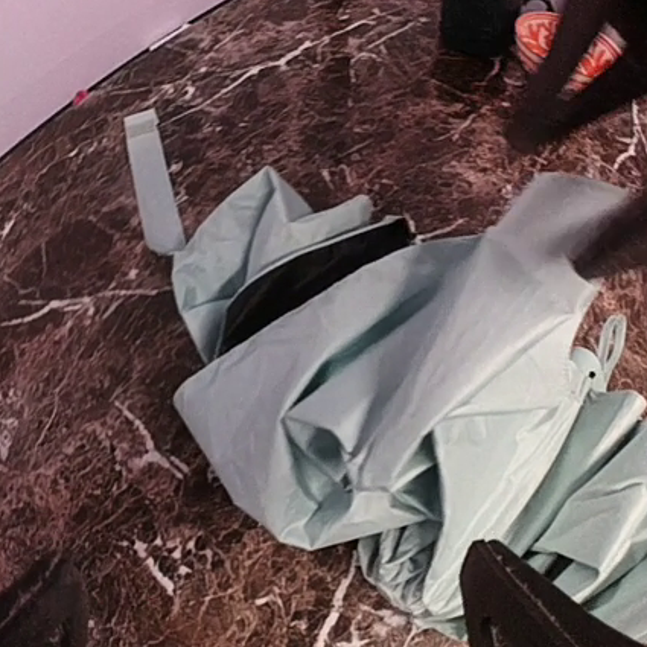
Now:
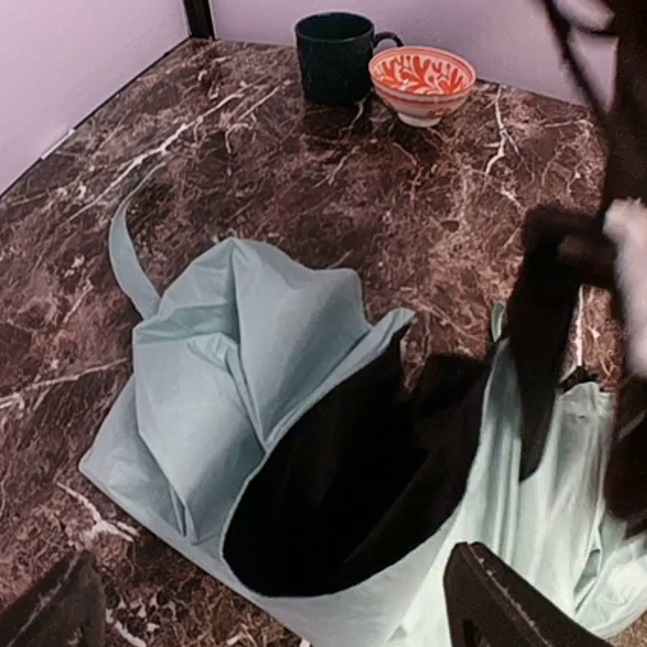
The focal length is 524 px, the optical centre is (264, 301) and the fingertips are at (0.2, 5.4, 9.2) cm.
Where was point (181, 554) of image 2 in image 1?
[232, 502]
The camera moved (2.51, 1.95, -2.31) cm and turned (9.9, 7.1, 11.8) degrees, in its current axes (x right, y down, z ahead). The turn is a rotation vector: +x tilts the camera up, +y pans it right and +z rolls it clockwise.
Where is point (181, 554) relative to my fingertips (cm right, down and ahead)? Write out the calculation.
In image 1: (232, 502)
Lens distortion: too large to triangulate
Depth ≈ 28.7 cm
Right of the camera ≈ -5.0 cm
Down from the camera ≈ 15.2 cm
Offset = (right, down, depth) - fingertips = (-5.0, 15.2, 28.7) - (0.2, 5.4, 9.2) = (-5.2, 9.8, 19.5) cm
Is that point where the fingertips would close? no
